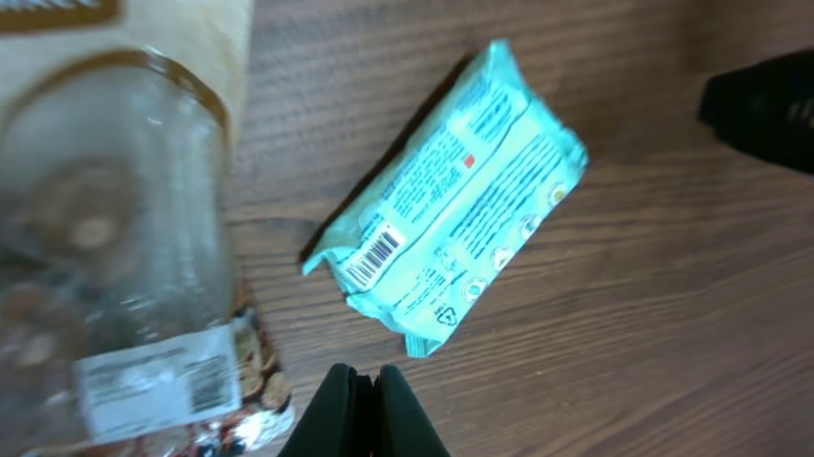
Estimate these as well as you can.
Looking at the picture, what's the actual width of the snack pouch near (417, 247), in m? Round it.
0.07 m.
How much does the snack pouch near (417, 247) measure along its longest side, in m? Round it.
0.12 m.
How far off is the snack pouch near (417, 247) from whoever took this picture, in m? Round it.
0.20 m.
